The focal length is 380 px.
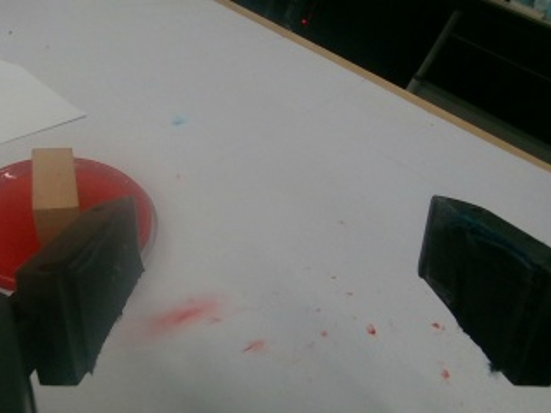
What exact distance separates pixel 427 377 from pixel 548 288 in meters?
0.123

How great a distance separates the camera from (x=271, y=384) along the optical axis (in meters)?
0.144

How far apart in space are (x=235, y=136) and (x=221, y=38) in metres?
0.193

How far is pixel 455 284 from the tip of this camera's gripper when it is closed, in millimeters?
48

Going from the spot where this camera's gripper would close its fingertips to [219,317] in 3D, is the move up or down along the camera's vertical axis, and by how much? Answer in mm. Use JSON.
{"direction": "down", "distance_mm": 41}

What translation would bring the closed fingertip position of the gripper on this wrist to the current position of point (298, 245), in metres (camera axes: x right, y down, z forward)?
(0.011, 0.015, 0.093)

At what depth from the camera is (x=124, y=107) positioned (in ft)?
0.818

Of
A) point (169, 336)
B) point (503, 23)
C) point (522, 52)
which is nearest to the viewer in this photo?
point (169, 336)

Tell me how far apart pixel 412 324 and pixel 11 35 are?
342 millimetres

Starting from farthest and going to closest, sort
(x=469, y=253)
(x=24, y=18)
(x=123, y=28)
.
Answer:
(x=123, y=28)
(x=24, y=18)
(x=469, y=253)

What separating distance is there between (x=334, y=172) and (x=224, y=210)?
0.328 ft

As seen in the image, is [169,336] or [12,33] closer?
[169,336]

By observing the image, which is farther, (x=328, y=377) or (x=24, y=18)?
(x=24, y=18)

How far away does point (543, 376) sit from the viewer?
7.0 cm

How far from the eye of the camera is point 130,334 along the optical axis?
5.50 inches

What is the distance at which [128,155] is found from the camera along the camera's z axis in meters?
0.214

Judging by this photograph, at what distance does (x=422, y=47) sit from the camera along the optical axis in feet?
4.975

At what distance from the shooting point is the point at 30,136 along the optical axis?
0.200 metres

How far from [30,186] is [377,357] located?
172mm

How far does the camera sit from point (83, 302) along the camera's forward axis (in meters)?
0.065

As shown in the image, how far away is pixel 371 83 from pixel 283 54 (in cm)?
10.7

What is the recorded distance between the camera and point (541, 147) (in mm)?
1419

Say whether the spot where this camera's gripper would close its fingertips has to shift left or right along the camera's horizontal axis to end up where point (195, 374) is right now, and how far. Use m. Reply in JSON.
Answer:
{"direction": "left", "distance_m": 0.031}

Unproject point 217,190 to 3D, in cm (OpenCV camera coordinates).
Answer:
(-3.4, -1.0, 21.8)

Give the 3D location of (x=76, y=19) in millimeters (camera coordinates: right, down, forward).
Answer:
(-182, -171, 329)

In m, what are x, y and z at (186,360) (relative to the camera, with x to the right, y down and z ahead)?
(-0.034, 0.058, 0.140)

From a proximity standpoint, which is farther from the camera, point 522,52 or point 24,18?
point 522,52
